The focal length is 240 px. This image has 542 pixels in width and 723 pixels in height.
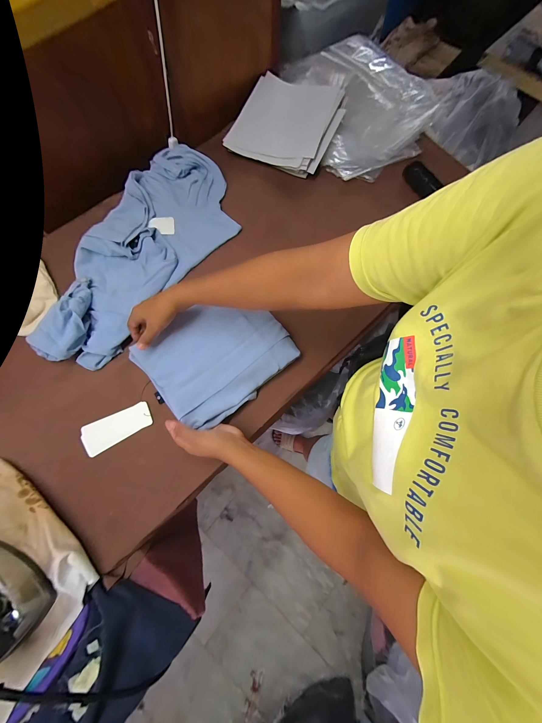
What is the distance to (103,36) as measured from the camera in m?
0.44

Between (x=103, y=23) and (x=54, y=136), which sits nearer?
(x=103, y=23)

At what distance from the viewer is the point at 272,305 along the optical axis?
35.2 centimetres

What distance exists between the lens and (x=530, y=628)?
112mm

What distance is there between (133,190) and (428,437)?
73.9 cm

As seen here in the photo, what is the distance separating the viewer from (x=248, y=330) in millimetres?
452

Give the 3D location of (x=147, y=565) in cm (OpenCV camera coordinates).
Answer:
(-22.0, 36.2, 42.2)

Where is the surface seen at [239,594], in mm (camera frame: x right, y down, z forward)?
(-150, 1119, 1143)

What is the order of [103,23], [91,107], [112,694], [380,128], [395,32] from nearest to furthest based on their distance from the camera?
[112,694]
[103,23]
[91,107]
[380,128]
[395,32]

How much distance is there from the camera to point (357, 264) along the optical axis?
0.24 m

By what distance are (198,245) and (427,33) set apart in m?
1.78

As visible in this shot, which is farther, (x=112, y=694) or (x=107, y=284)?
(x=107, y=284)

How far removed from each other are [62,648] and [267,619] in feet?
3.72

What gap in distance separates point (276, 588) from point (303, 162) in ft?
5.62

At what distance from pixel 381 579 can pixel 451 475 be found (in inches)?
5.79

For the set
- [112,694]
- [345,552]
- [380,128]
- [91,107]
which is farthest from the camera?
[380,128]

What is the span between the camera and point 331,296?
294 mm

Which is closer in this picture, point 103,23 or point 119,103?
point 103,23

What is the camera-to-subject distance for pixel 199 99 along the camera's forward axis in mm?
581

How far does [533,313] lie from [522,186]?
80mm

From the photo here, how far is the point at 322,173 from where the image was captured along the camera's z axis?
0.60 metres

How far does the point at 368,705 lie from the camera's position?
110.0 centimetres

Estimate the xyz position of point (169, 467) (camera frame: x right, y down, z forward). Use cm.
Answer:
(-18.9, 19.7, 44.2)
